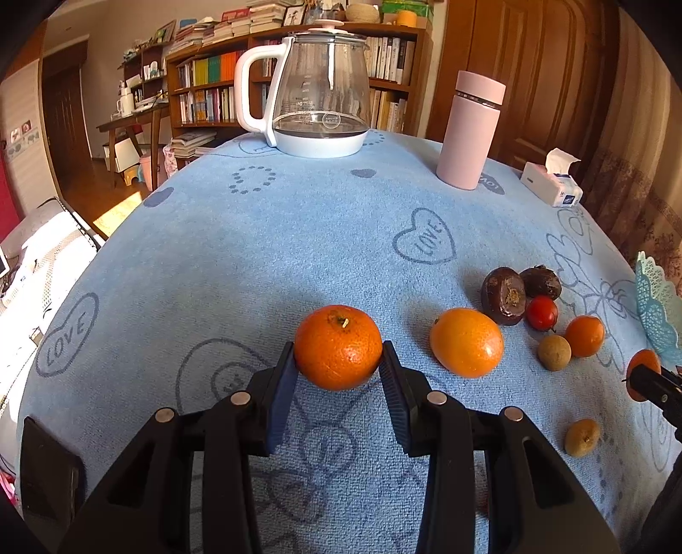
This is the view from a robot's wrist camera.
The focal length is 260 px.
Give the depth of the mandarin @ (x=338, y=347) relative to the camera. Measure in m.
Roughly 0.098m.
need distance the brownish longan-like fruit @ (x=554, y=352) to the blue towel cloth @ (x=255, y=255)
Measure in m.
Just about 0.223m.
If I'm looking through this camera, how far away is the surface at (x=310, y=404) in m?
About 0.118m from the camera.
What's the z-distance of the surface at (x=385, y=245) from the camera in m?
It's 0.207m away.
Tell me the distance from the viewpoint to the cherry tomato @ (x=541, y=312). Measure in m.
0.152m.
